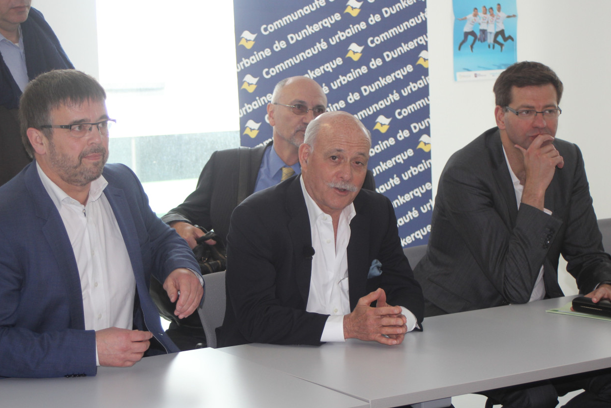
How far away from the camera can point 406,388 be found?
158 cm

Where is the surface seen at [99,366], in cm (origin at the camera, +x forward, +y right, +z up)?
(186, -62, -49)

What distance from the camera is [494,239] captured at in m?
2.63

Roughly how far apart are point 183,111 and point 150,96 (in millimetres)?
264

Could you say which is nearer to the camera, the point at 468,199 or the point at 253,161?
the point at 468,199

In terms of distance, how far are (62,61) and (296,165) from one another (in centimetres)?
137

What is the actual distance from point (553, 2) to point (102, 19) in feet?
12.6

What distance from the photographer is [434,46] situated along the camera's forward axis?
206 inches

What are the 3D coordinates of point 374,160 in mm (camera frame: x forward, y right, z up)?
(4817, 528, 334)

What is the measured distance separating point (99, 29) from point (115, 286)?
8.82ft

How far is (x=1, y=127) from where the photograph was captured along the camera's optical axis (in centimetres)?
277

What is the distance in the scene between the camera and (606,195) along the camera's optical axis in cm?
588

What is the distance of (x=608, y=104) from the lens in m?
5.83

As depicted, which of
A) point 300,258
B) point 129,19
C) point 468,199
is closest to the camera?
point 300,258

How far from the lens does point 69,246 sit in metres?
1.99

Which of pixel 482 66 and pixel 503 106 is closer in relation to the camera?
pixel 503 106

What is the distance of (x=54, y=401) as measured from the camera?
158cm

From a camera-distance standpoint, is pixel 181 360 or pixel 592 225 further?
pixel 592 225

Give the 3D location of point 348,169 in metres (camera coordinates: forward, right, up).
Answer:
(2.35, 0.16, 0.13)

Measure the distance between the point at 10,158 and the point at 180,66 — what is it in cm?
203

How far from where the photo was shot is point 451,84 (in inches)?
208

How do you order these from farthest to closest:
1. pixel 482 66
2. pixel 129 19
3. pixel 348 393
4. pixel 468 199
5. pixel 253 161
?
pixel 482 66, pixel 129 19, pixel 253 161, pixel 468 199, pixel 348 393

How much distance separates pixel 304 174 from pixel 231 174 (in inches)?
45.7
